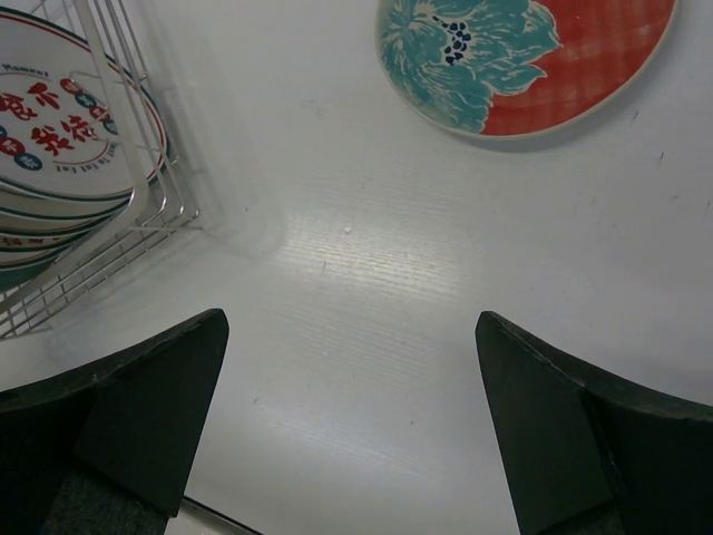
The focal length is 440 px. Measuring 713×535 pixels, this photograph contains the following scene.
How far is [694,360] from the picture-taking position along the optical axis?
287mm

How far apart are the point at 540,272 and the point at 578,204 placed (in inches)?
2.25

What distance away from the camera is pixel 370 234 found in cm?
37.4

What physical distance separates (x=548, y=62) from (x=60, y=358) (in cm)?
56.6

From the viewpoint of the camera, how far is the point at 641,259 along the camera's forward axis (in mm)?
304

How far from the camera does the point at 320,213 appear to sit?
0.393 metres

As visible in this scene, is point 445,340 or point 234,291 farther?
point 234,291

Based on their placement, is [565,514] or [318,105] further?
[318,105]

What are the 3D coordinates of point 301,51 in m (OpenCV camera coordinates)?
(-0.063, -0.204, 0.418)

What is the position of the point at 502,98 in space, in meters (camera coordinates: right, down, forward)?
(0.102, -0.124, 0.325)

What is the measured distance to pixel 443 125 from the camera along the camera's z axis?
32.7 cm

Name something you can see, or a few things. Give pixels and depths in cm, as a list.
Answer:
- floral plate (524, 56): 32.4 cm

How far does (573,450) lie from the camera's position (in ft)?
0.261

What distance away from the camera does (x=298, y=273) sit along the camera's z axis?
1.293ft

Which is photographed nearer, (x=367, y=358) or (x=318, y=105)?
(x=367, y=358)

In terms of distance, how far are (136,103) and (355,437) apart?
0.390 metres

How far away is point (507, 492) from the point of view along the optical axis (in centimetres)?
31.8

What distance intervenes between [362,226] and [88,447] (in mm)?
310
